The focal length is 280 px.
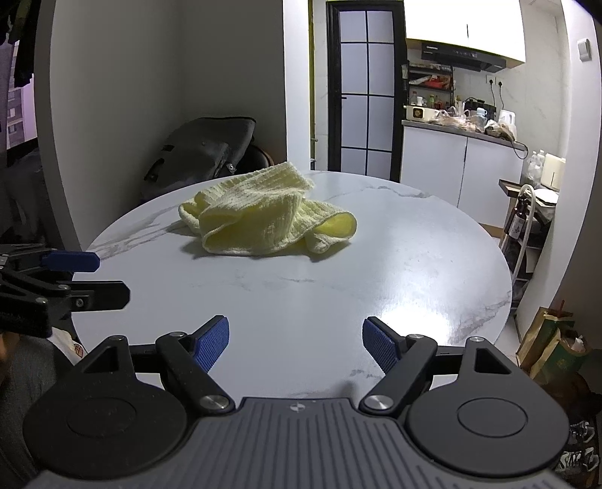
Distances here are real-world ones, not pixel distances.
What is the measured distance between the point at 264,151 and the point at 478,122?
1.695 meters

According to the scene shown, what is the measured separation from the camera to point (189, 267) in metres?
0.264

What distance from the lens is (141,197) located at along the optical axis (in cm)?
84.4

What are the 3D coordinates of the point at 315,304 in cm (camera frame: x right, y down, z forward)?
(1.3, 3.8, 21.6)

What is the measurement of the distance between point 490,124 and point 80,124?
91.94 inches

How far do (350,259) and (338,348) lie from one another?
0.115 m

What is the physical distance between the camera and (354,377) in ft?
0.508

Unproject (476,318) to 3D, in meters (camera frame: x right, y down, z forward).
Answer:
(0.145, 0.051, 0.190)

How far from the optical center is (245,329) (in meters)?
0.192

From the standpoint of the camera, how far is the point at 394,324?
0.631 feet

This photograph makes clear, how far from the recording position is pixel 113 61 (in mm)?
614

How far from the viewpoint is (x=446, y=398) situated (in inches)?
2.10

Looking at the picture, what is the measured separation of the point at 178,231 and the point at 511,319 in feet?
4.889

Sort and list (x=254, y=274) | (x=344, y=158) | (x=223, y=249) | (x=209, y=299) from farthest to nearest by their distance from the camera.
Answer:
(x=344, y=158), (x=223, y=249), (x=254, y=274), (x=209, y=299)

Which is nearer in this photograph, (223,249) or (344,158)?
(223,249)

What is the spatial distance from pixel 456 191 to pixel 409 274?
196.7 cm

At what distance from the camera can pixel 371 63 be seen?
2.011 metres

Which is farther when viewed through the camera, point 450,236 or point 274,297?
point 450,236

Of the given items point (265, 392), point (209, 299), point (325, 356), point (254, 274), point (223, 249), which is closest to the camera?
point (265, 392)

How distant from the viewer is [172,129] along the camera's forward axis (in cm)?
97.2

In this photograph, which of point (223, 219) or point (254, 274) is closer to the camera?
point (254, 274)

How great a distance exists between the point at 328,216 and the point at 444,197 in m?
1.958

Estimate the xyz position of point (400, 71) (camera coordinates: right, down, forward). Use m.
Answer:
(0.879, -1.594, 1.917)
